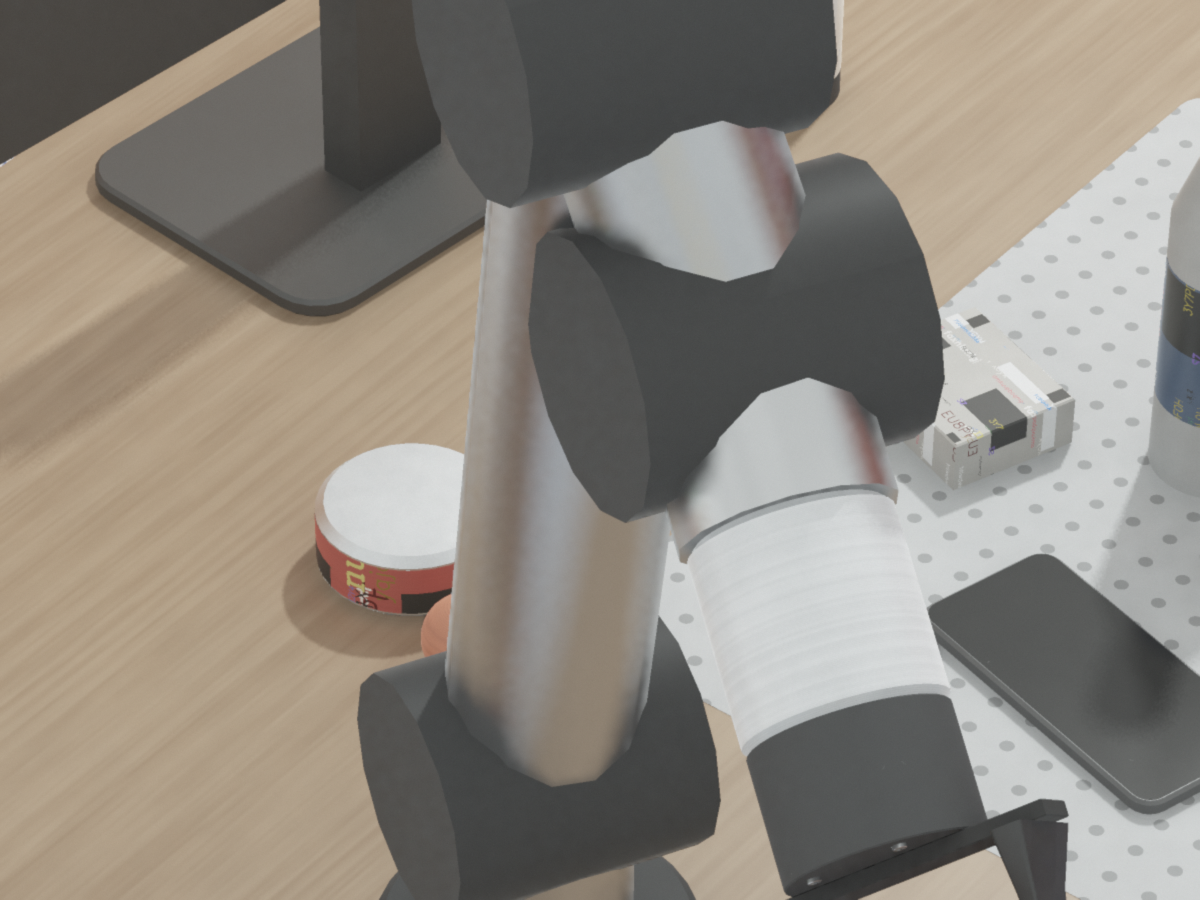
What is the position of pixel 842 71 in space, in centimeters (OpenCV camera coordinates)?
(12.1, -19.0, 262.8)

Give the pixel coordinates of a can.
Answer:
(391,527)

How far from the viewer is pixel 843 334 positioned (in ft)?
5.764

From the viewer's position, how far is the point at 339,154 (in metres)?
2.529

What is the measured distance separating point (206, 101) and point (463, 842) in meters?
0.689

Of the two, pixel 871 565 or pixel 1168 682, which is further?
pixel 1168 682

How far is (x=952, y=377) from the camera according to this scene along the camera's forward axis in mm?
2397

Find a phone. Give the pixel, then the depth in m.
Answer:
(1081,677), 2.268 m

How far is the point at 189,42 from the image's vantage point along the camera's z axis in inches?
95.48

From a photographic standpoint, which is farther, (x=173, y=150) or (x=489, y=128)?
(x=173, y=150)

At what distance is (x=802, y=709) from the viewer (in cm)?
172.7

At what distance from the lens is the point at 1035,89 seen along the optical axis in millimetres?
2617

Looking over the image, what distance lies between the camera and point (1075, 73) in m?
2.628

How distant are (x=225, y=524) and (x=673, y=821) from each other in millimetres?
393

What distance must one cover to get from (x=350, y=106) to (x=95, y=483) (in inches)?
9.64

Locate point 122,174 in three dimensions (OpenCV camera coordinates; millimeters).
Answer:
(-231, -133, 2541)

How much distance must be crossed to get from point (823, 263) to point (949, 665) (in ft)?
1.823

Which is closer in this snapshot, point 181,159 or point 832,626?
point 832,626

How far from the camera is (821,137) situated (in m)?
2.585
